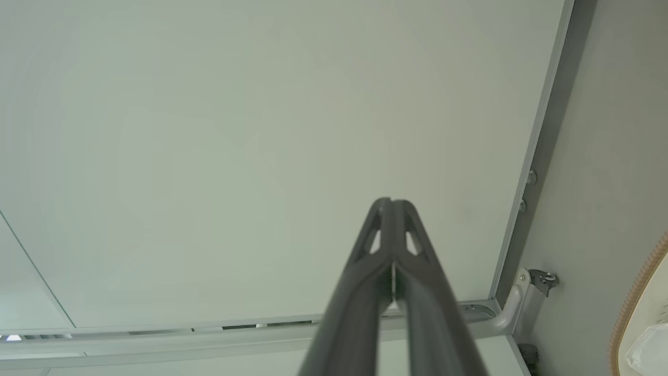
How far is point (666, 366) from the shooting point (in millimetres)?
381

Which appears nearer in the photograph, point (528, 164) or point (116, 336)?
point (528, 164)

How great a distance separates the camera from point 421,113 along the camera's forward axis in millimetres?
700

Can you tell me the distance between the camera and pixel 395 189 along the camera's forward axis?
0.794 meters

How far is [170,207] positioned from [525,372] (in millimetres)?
899

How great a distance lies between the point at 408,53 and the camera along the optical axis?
0.641m

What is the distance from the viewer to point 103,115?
703 mm

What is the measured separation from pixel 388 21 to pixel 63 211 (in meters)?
0.789

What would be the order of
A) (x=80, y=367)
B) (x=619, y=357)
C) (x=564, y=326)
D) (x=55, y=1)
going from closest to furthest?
(x=619, y=357) → (x=55, y=1) → (x=564, y=326) → (x=80, y=367)

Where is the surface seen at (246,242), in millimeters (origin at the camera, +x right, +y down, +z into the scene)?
(-206, 130, 871)

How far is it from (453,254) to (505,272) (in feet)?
0.645

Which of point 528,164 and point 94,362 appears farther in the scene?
point 94,362

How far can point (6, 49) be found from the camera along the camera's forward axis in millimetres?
641

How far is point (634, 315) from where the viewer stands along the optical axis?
1.265 feet

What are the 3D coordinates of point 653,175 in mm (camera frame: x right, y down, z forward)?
(505, -19, 487)

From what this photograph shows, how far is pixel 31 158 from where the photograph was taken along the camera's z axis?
29.43 inches

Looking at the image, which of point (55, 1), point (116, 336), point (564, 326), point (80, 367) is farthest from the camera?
point (116, 336)

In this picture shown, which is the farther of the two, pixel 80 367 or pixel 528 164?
pixel 80 367

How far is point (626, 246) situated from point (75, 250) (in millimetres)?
1150

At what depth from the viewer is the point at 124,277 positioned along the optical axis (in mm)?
928

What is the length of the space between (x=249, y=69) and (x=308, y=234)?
398mm

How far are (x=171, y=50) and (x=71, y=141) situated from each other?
28.0 cm

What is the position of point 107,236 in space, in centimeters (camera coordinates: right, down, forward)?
(-51.1, 11.0, 85.9)
